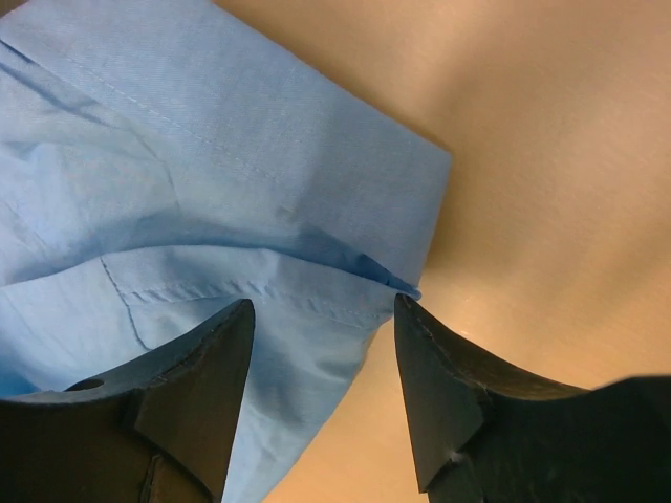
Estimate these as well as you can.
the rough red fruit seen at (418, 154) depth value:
Not visible.
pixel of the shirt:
(209, 179)
